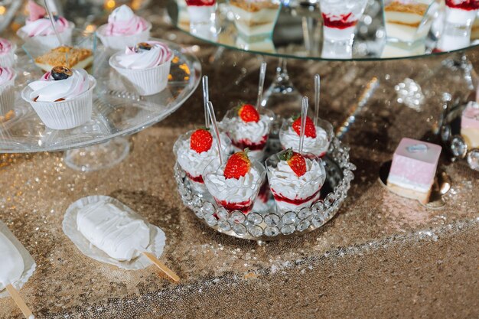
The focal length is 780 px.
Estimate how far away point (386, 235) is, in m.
0.758
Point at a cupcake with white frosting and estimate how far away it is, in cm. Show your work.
Position in the image: (62, 97)
Endpoints: (22, 98), (92, 95)
Size in the image = sqrt((92 - 22)^2 + (98 - 95)^2) = 70 px
True size: about 6.7 cm
Depth = focal length * true size / size in the image = 780 * 6.7 / 70 = 74.7 cm
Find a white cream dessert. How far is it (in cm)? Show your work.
Position in the image: (113, 230)
Endpoints: (78, 211), (146, 249)
Size in the image = sqrt((146 - 78)^2 + (249 - 211)^2) = 78 px
True size: about 7.3 cm
Depth = focal length * true size / size in the image = 780 * 7.3 / 78 = 73.0 cm
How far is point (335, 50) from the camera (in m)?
0.830
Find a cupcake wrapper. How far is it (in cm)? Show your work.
Position in the image: (64, 109)
Endpoints: (36, 112), (92, 105)
Size in the image = sqrt((92 - 36)^2 + (112 - 105)^2) = 56 px
True size: about 5.4 cm
Depth = focal length * true size / size in the image = 780 * 5.4 / 56 = 75.2 cm
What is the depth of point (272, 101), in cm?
96.3
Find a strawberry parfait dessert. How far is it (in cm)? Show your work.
Position in the image: (294, 179)
Endpoints: (291, 148), (298, 209)
Size in the image = sqrt((298 - 291)^2 + (209 - 148)^2) = 61 px
True size: about 5.7 cm
Depth = focal length * true size / size in the image = 780 * 5.7 / 61 = 72.9 cm
